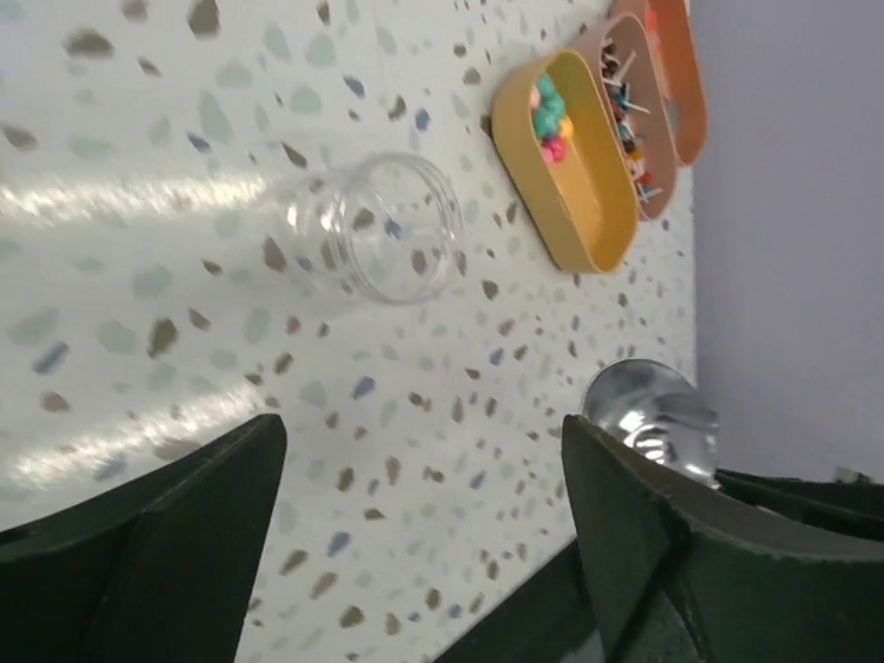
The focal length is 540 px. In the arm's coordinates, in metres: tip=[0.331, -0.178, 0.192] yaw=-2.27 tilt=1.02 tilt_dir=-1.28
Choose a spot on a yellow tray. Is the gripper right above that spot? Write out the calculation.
Yellow tray: at (582, 200)
Going straight down, the gripper lands at: (198, 369)
Error right in the image ~ 0.352 m
Error up in the image ~ 0.136 m
Image right, in the arm's axes = (cos(yaw), sin(yaw)) = (cos(-2.27), sin(-2.27)) = (-0.644, -0.765)
Image up, in the arm's axes = (-sin(yaw), cos(yaw)) = (0.765, -0.644)
Move = error right * image right + error up * image up = 0.352 * (-0.644, -0.765) + 0.136 * (0.765, -0.644) = (-0.123, -0.357) m
Target = tip + move = (0.331, -0.178) + (-0.123, -0.357) = (0.208, -0.535) m
Length of the move = sqrt((-0.123)**2 + (-0.357)**2) = 0.378 m
Lined up (within 0.02 m)? 0.378 >= 0.02, so no
